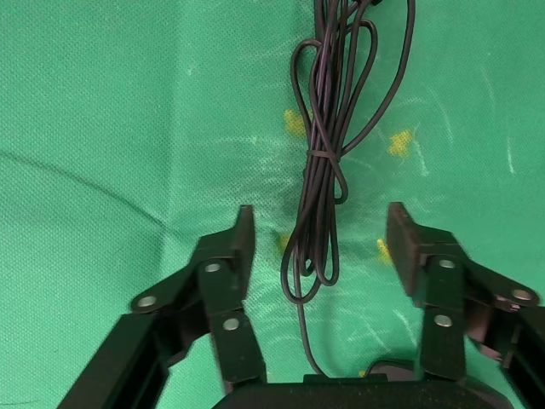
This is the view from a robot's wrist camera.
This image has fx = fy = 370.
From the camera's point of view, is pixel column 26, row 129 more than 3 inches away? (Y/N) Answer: Y
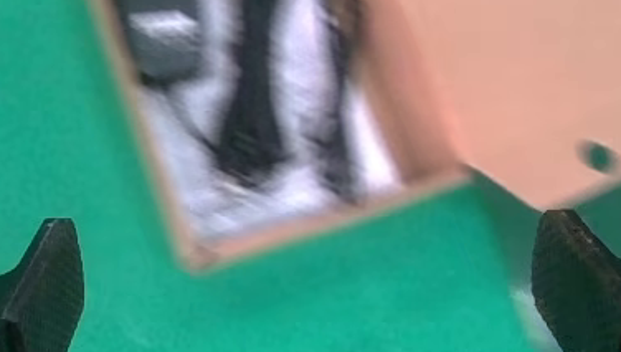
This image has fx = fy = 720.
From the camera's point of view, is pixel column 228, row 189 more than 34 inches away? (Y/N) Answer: N
